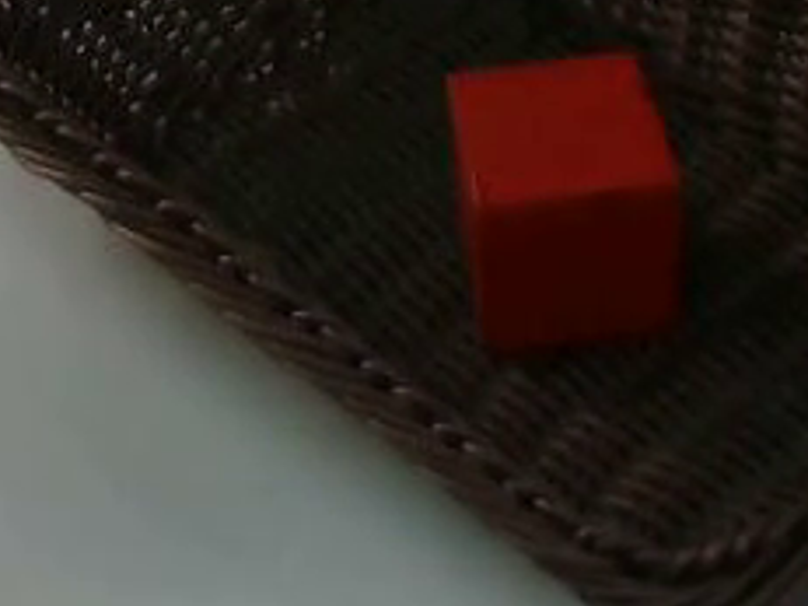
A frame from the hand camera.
true width of the red cube at [571, 208] - 5.0 cm.
